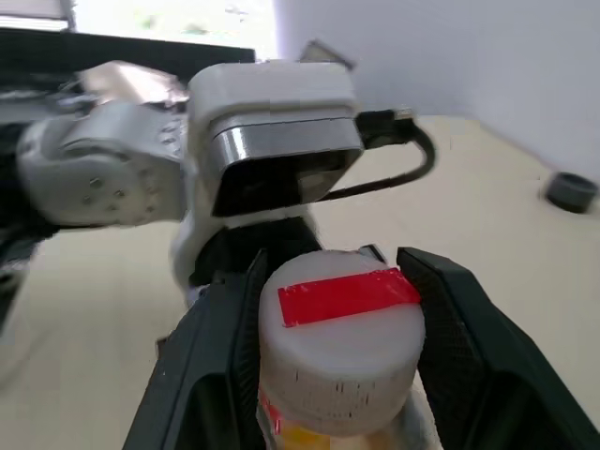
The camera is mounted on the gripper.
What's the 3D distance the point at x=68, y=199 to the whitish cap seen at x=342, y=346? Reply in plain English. About 7 inches apart.
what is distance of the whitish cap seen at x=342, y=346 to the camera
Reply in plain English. The depth is 3 inches.
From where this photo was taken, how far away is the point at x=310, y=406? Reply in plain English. I'd estimate 3 inches.
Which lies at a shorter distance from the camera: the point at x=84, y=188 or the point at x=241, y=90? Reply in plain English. The point at x=241, y=90 is closest.
